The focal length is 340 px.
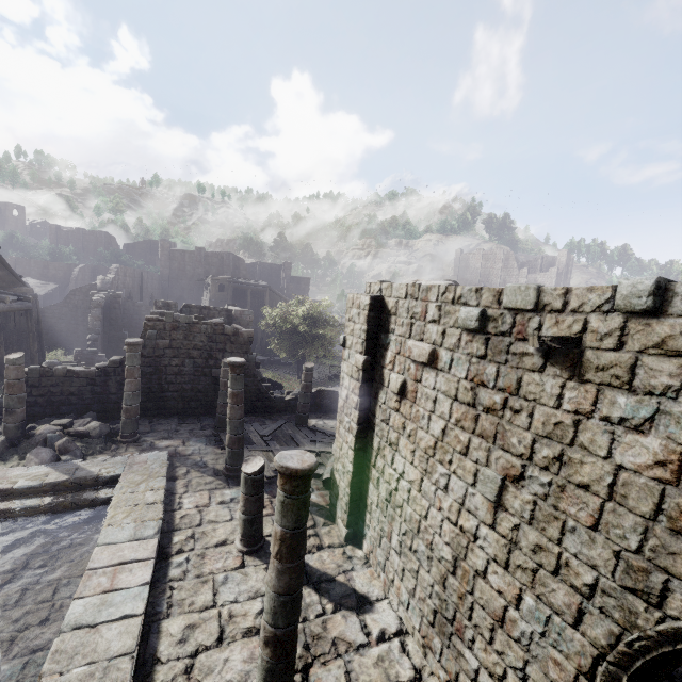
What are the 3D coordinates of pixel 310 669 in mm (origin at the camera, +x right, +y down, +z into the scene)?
(-523, 5664, 5875)

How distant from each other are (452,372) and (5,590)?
389 inches

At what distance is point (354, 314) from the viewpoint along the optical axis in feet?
28.9

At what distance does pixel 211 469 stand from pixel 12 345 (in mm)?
22894

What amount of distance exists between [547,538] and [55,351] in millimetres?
39757

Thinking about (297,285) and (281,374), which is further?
(297,285)

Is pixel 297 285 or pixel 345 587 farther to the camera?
pixel 297 285

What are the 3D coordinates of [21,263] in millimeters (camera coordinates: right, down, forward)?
(-45568, -11031, 48688)

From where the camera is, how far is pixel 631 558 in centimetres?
359

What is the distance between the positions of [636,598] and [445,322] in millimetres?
4272

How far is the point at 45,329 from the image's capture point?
3350cm

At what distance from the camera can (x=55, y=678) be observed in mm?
5023

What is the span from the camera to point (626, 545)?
11.9ft

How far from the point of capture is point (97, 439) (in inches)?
500

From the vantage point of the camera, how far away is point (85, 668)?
5.20 meters

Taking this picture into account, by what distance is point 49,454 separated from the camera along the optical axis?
11094 millimetres

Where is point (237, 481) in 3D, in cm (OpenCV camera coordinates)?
(-344, 464, 1128)

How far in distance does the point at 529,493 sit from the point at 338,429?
18.6ft

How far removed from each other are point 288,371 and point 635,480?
118 ft

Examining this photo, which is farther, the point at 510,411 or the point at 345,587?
the point at 345,587

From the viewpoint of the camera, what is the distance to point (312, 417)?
18.5m

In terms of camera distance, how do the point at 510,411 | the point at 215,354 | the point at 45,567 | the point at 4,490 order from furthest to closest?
the point at 215,354 → the point at 4,490 → the point at 45,567 → the point at 510,411

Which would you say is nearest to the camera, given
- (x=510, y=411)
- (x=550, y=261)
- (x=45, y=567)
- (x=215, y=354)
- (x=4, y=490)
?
(x=510, y=411)
